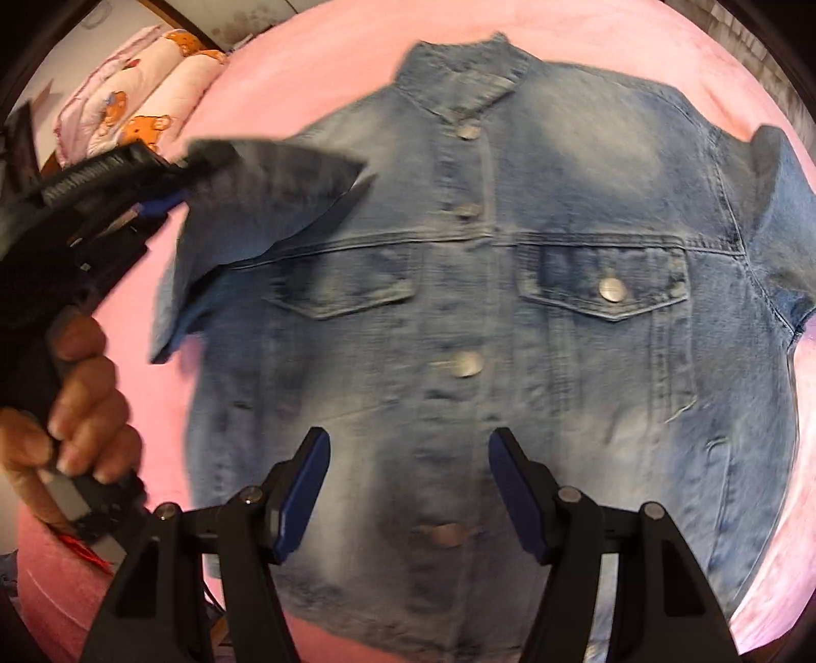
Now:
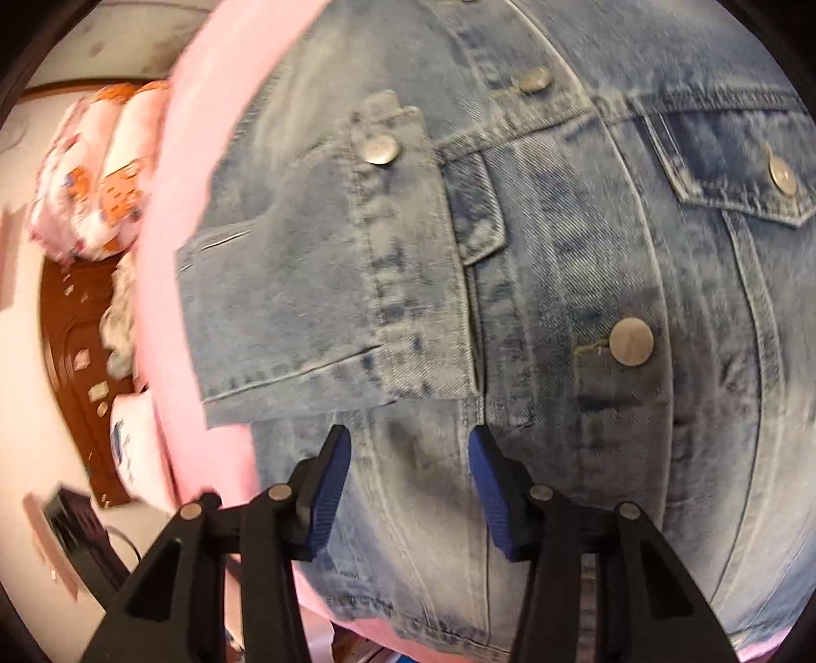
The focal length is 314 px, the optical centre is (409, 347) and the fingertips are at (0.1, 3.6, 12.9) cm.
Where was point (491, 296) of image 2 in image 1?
[392, 324]
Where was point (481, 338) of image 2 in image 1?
[378, 347]
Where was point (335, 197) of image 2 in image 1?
[318, 241]
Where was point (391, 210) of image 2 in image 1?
[352, 259]
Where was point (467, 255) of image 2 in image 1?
[384, 297]
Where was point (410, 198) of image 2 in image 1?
[364, 256]
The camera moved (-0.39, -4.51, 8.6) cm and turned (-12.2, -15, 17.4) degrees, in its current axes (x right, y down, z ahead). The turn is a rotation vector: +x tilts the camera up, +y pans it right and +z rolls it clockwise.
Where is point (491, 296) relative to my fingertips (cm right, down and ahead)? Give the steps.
Same point in image 1: (392, 324)
Lens distortion: small
With the camera's turn undone = (392, 324) rotated by (12.2, 15, -17.4) degrees = (458, 248)
Shift in y = 248 − 296 = -48 px
Pixels from centre = 248 − 347 = -99 px
Depth = (focal length × move down − pixels from centre × move ahead) / shift = (314 × (-4.51) − (-99) × 8.6) / (-48) = (-1416.14 − (-851.4)) / (-48) = -564.74 / (-48) = 11.8 cm
Right of the camera = (x − centre x) × depth / focal length = (491 − 409) × 11.8 / 314 = 3.1 cm
Down from the camera = (y − centre y) × depth / focal length = (296 − 347) × 11.8 / 314 = -1.9 cm
Offset = (right, down, depth) − fingertips = (3.1, -1.9, 11.8) − (0.1, 3.6, 12.9) = (3.0, -5.5, -1.1) cm
Is that point where the fingertips would close? no
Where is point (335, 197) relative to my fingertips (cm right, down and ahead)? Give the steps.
Same point in image 1: (318, 241)
Lens distortion: too large to triangulate
Depth ≈ 14.2 cm
Right of the camera ≈ -3.7 cm
Down from the camera ≈ -7.6 cm
Offset = (right, down, depth) − fingertips = (-3.7, -7.6, 14.2) − (0.1, 3.6, 12.9) = (-3.8, -11.2, 1.3) cm
Is that point where the fingertips would close? no
